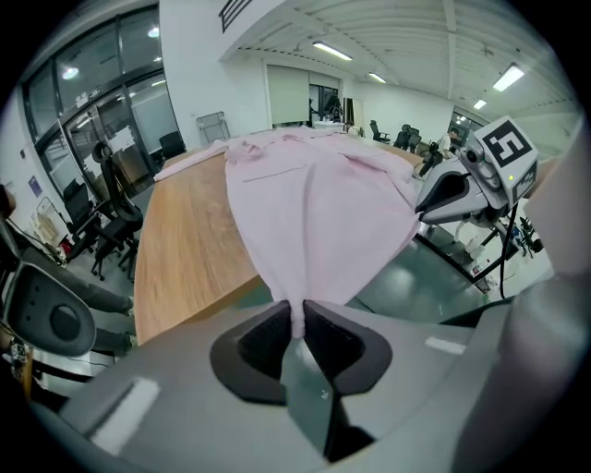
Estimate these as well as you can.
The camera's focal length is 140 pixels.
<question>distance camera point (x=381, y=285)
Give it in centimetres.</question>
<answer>101.4cm</answer>
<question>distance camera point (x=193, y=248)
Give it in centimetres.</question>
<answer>17.3cm</answer>
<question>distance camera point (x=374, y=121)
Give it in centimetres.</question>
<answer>381.8cm</answer>
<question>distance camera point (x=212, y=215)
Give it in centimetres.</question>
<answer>22.2cm</answer>
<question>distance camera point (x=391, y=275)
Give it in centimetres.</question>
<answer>106.2cm</answer>
